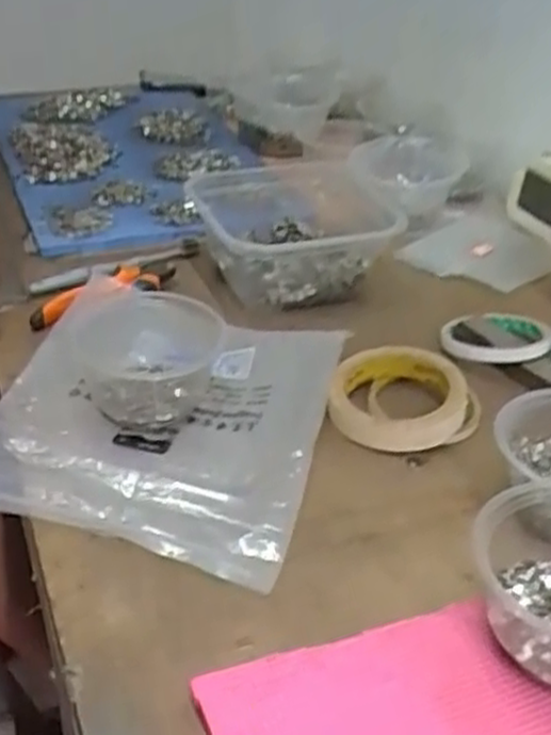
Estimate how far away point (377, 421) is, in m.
0.602
